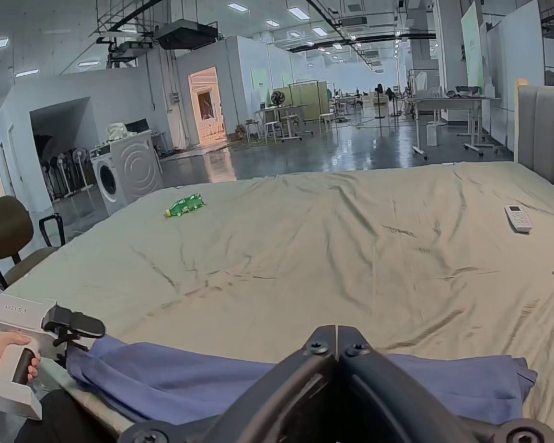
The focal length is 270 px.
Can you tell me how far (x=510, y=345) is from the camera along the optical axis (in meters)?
0.254

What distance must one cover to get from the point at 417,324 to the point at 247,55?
25.383ft

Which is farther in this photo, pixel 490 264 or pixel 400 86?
pixel 400 86

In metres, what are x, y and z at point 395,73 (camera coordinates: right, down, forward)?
(2.885, -3.877, 5.861)

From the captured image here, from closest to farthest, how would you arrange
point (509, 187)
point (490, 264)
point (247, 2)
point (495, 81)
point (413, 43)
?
point (490, 264), point (509, 187), point (495, 81), point (413, 43), point (247, 2)

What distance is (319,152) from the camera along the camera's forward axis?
4.229 metres

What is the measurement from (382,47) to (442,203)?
705.6cm

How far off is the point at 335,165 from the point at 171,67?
21.573 ft

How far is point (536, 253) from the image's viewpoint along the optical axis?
0.378 m

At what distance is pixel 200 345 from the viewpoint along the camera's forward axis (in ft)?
1.382

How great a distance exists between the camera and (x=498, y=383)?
0.634 ft

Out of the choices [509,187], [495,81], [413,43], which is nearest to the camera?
[509,187]

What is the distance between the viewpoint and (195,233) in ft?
2.791

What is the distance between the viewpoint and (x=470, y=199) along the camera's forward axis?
0.659 metres

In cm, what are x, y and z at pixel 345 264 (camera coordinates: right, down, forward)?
(13.9, 9.0, 54.2)

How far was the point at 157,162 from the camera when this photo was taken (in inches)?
119.26

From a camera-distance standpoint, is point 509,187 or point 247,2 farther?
point 247,2

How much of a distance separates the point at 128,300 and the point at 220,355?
0.325m

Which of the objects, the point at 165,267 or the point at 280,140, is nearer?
the point at 165,267

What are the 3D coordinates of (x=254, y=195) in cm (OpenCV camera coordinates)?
(-9.1, -10.4, 109.0)

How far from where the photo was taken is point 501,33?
2.030 meters

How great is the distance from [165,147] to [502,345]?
27.405 ft

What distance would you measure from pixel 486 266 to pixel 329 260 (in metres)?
0.323
